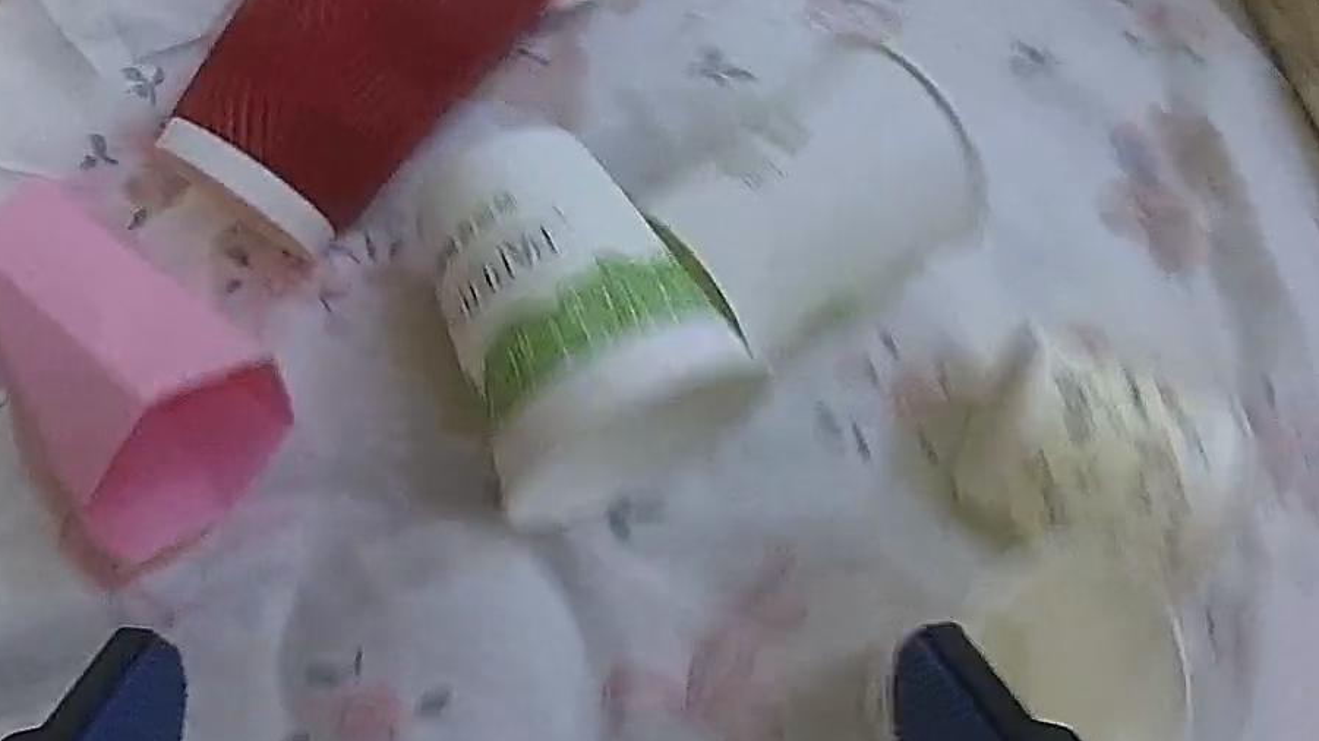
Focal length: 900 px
**What's the white cup located at 603,365's width?**
2 in.

**Give me a length estimate for the white cup located at 603,365.**
4 in.

